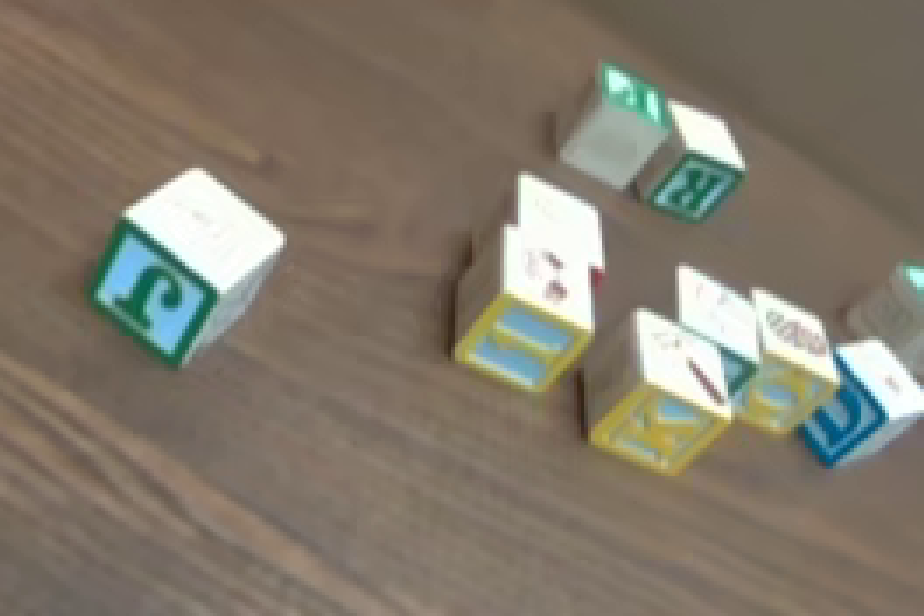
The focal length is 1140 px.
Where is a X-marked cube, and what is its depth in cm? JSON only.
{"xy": [656, 390], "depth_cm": 31.0}
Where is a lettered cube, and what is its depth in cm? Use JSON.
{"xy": [883, 400], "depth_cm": 36.3}
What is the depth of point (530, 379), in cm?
32.6
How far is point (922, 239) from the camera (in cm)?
55.5
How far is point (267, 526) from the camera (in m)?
0.25
